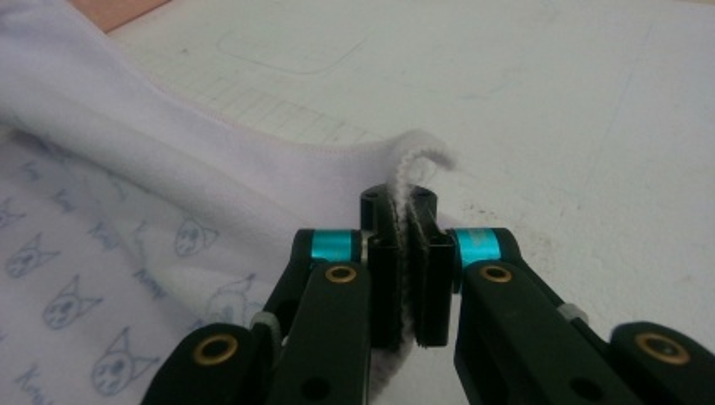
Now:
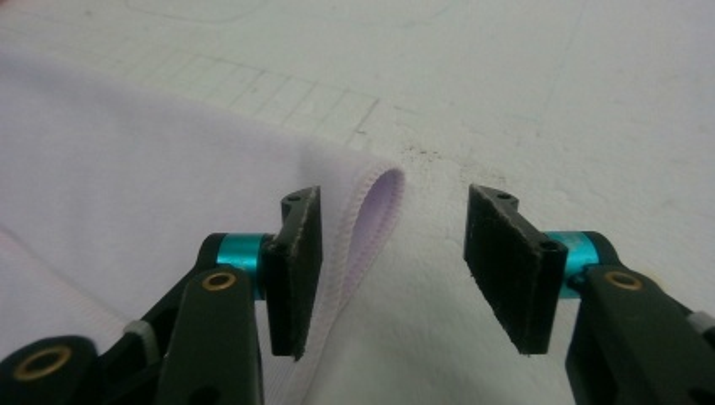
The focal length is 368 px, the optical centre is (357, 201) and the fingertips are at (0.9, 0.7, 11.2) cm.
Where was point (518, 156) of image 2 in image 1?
[562, 224]
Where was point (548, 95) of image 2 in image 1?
[589, 174]
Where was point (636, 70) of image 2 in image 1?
[665, 161]
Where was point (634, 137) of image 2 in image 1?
[661, 219]
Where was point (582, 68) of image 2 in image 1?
[619, 153]
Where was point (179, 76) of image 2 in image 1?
[268, 119]
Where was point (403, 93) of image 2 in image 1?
[465, 158]
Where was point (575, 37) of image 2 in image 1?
[614, 125]
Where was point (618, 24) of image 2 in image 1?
[651, 118]
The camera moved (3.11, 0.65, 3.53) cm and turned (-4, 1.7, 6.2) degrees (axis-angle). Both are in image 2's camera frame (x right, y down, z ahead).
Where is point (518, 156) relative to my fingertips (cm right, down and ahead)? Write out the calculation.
Match in image 1: (562, 224)
Lens distortion: small
With the camera's turn undone = (562, 224) rotated by (4, -1.7, -6.2) degrees = (548, 177)
Shift in x = 548 − 518 = 30 px
Pixels from centre = 548 − 357 = 191 px
Depth = (focal length × move right − pixels from centre × move ahead) ÷ shift = (368 × 3.11 − 191 × 3.53) ÷ 30 = (1144.48 − 674.23) ÷ 30 = 470.25 ÷ 30 = 15.7 cm
Right of the camera = (x − centre x) × depth ÷ focal length = (518 − 357) × 15.7 ÷ 368 = 6.9 cm
Down from the camera = (y − centre y) × depth ÷ focal length = (156 − 201) × 15.7 ÷ 368 = -1.9 cm
From the fingertips = (right, down, depth) − fingertips = (6.9, -1.9, 15.7) − (0.9, 0.7, 11.2) = (6.0, -2.6, 4.5) cm
Would closing now pinch that exact spot? no
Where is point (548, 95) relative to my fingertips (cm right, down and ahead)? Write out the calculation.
Match in image 1: (589, 174)
Lens distortion: small
With the camera's turn undone = (589, 174) rotated by (4, -1.7, -6.2) degrees = (571, 125)
Shift in y = 125 − 95 = 30 px
Pixels from centre = 125 − 201 = -76 px
Depth = (focal length × move down − pixels from centre × move ahead) ÷ shift = (368 × 0.65 − (-76) × 3.53) ÷ 30 = (239.2 − (-268.28)) ÷ 30 = 507.48 ÷ 30 = 16.9 cm
Right of the camera = (x − centre x) × depth ÷ focal length = (548 − 357) × 16.9 ÷ 368 = 8.8 cm
Down from the camera = (y − centre y) × depth ÷ focal length = (95 − 201) × 16.9 ÷ 368 = -4.9 cm
From the fingertips = (right, down, depth) − fingertips = (8.8, -4.9, 16.9) − (0.9, 0.7, 11.2) = (7.9, -5.6, 5.7) cm
Would closing now pinch that exact spot? no
